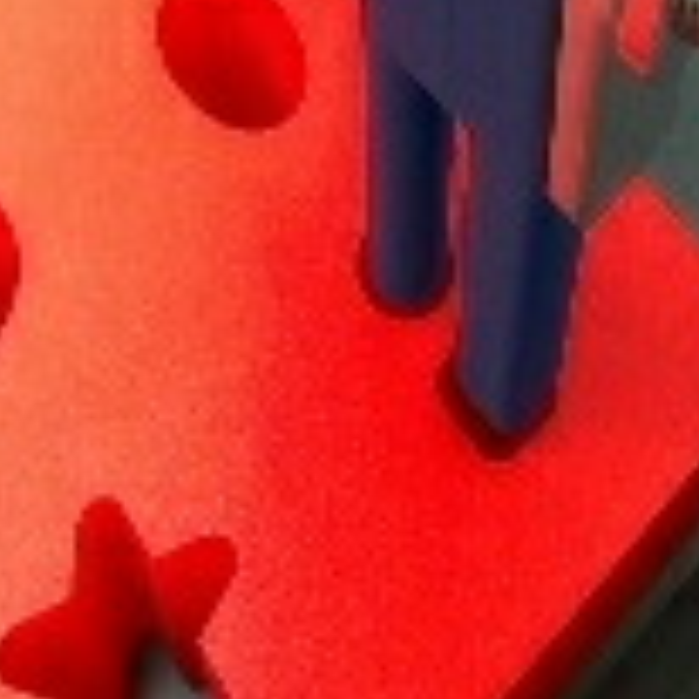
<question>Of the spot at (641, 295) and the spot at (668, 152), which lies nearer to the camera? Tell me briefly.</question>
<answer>I'd say the spot at (641, 295).</answer>
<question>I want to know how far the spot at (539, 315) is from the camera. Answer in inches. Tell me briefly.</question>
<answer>That's 6.4 inches.</answer>
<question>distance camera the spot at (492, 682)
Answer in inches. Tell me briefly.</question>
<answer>Roughly 6.6 inches.</answer>
